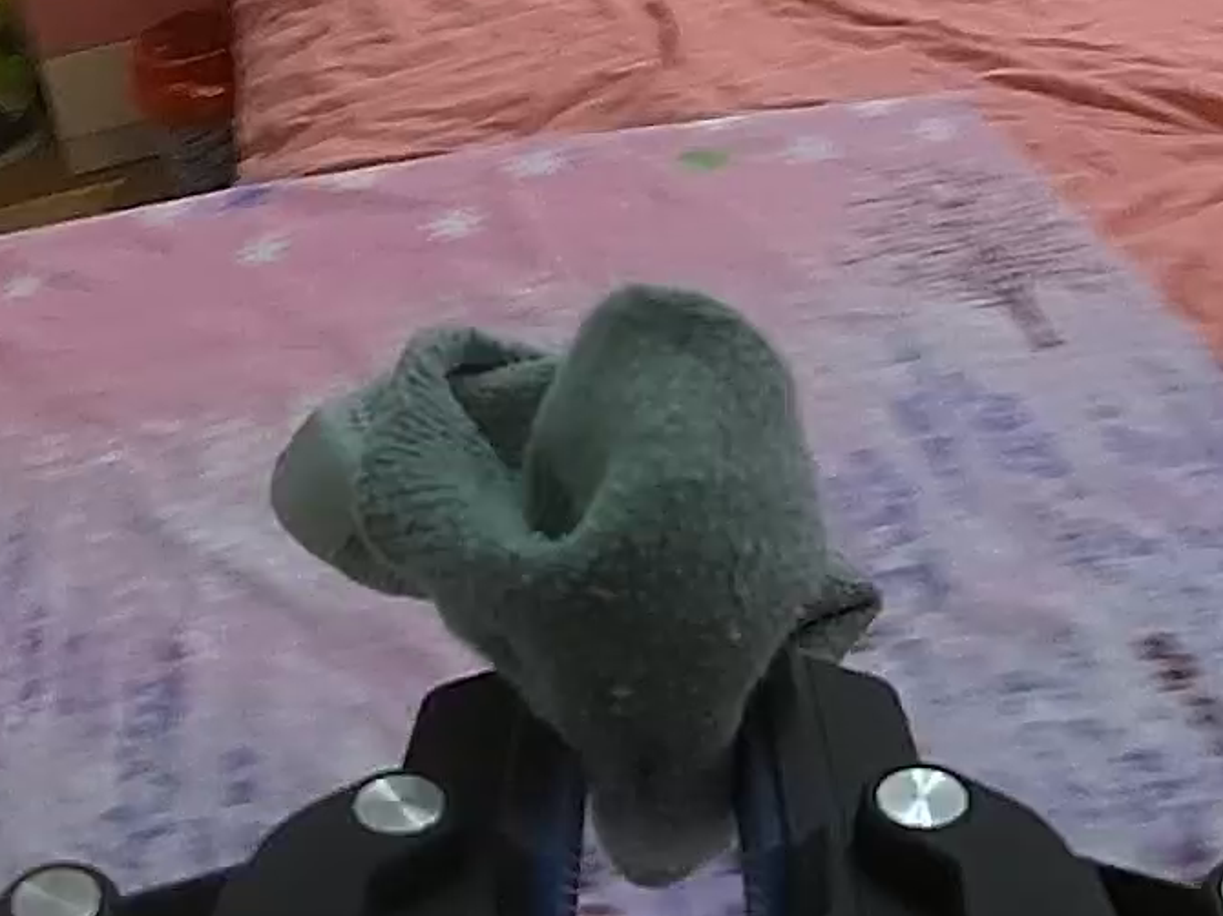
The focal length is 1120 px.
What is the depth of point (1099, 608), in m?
0.299
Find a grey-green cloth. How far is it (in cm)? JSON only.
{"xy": [601, 517], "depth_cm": 8.6}
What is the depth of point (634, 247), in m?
0.441
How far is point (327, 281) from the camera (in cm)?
42.4
